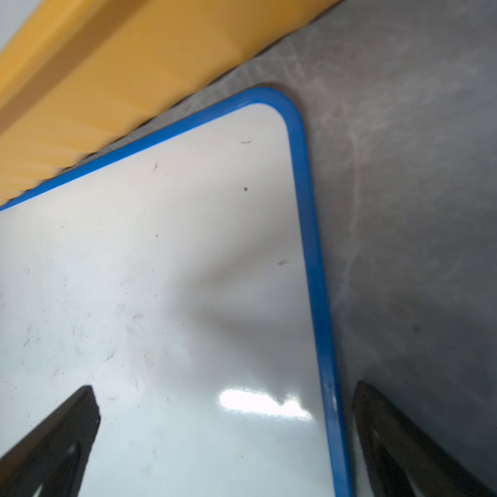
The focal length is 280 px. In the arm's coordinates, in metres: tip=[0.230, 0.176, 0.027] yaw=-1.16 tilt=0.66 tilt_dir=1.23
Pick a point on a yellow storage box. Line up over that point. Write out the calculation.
Yellow storage box: at (98, 63)
Spot straight below the gripper: (257, 373)
Offset right in the image ~ -0.027 m
Offset up in the image ~ 0.099 m
Image right, in the arm's axes = (cos(yaw), sin(yaw)) = (cos(-1.16), sin(-1.16)) = (0.399, -0.917)
Image up, in the arm's axes = (-sin(yaw), cos(yaw)) = (0.917, 0.399)
Move = offset right * image right + offset up * image up = -0.027 * (0.399, -0.917) + 0.099 * (0.917, 0.399) = (0.080, 0.064) m
New position = tip + move = (0.230, 0.176) + (0.080, 0.064) = (0.310, 0.240) m
Length of the move = sqrt(0.080**2 + 0.064**2) = 0.102 m
Lined up already (within 0.02 m)? 0.102 >= 0.02, so no
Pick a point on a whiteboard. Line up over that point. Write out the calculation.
Whiteboard: at (148, 271)
Spot straight below the gripper: (257, 373)
Offset right in the image ~ -0.061 m
Offset up in the image ~ 0.035 m
Image right, in the arm's axes = (cos(yaw), sin(yaw)) = (cos(-1.16), sin(-1.16)) = (0.399, -0.917)
Image up, in the arm's axes = (-sin(yaw), cos(yaw)) = (0.917, 0.399)
Move = offset right * image right + offset up * image up = -0.061 * (0.399, -0.917) + 0.035 * (0.917, 0.399) = (0.008, 0.070) m
New position = tip + move = (0.230, 0.176) + (0.008, 0.070) = (0.238, 0.246) m
Length of the move = sqrt(0.008**2 + 0.070**2) = 0.070 m
Lined up already (within 0.02 m)? 0.070 >= 0.02, so no
